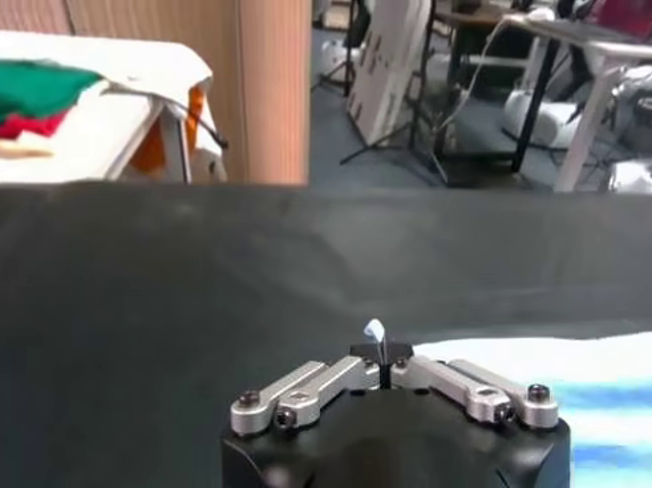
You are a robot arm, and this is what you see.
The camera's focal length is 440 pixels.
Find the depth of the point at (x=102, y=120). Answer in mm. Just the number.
535
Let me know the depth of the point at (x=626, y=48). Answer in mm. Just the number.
1247
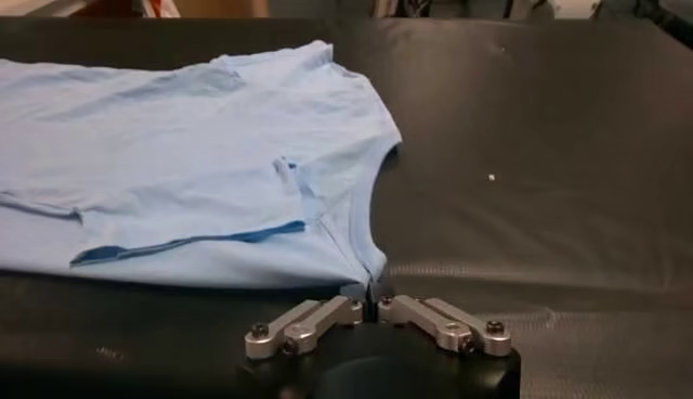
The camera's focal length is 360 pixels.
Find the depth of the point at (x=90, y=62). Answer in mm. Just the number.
513
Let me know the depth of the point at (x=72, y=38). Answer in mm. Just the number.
576
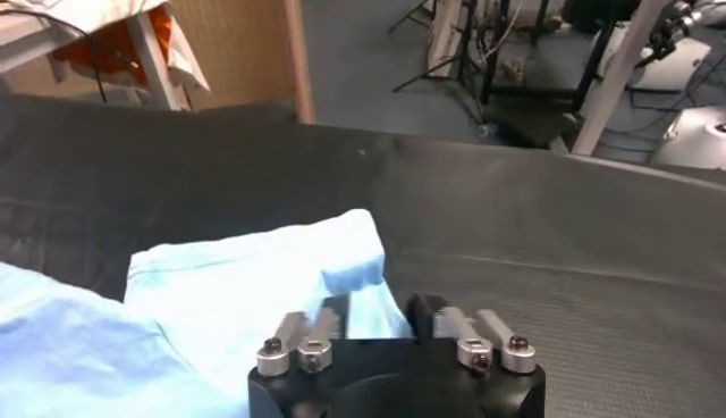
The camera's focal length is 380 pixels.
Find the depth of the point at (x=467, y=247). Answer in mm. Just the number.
260
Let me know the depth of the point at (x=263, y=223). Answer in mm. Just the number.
277
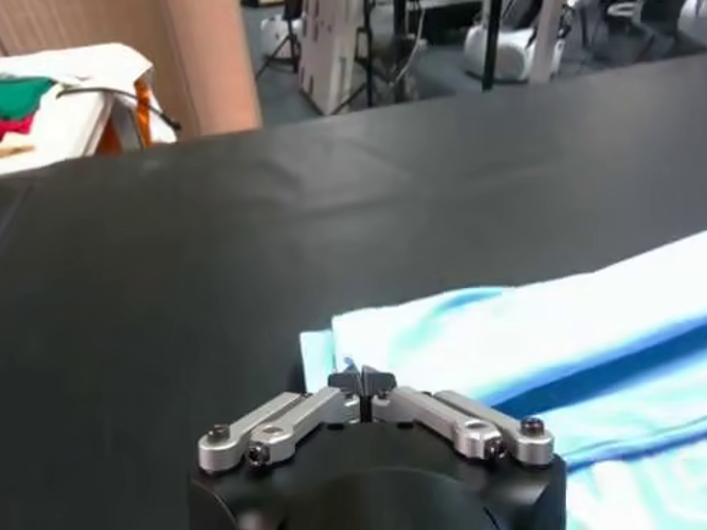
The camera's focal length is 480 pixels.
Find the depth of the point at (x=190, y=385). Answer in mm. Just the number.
259
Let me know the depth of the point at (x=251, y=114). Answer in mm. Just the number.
1433
